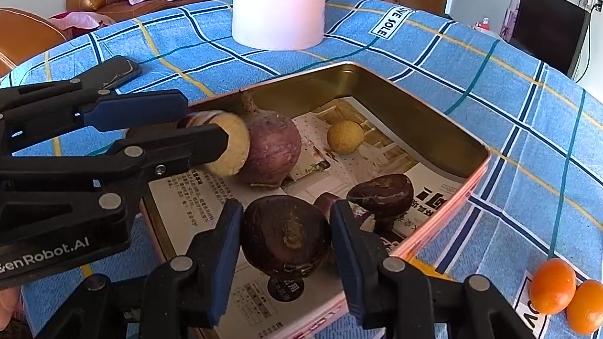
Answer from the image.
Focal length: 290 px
From the camera's viewpoint, the farther of the dark brown fruit near (285, 233) and the small yellow-brown fruit near (346, 136) is the small yellow-brown fruit.
The breadth of the small yellow-brown fruit near (346, 136) is about 3 cm.
The small yellow-brown fruit near (346, 136) and the dark brown fruit near (285, 233) are 12 cm apart.
